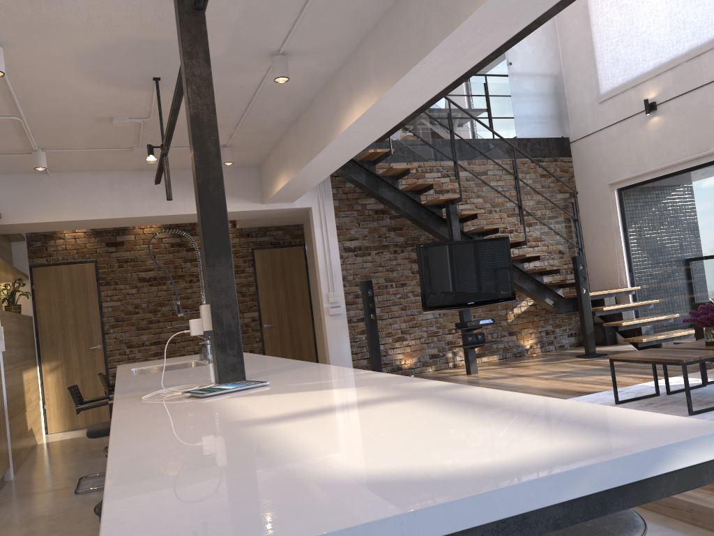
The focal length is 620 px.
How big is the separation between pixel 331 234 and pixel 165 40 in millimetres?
3873

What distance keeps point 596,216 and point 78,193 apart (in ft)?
21.4

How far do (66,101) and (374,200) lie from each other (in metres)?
3.92

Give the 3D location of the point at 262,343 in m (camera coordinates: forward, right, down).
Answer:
(8.77, -1.34, 0.93)

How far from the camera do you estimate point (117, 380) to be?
120 inches

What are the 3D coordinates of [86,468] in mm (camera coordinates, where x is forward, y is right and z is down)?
(5422, -2376, 1675)

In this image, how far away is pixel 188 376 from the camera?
278cm

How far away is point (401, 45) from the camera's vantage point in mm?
3584

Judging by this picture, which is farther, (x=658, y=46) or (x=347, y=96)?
(x=658, y=46)

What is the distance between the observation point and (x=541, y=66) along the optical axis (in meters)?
8.67

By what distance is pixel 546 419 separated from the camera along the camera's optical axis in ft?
3.36

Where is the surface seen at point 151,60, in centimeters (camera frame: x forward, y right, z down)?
(401, -133, -141)

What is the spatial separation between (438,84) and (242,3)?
1.25 metres

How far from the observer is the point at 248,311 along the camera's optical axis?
28.7 ft

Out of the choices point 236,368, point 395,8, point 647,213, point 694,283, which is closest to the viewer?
point 236,368

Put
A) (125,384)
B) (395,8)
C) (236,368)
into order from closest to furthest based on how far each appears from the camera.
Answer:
1. (236,368)
2. (125,384)
3. (395,8)

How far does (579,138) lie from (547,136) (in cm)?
46

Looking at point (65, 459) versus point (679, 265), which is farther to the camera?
point (679, 265)

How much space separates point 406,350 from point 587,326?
2.15 m

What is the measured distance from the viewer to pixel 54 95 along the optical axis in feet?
14.4

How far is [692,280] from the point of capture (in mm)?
7236

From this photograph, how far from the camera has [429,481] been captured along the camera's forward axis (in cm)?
76
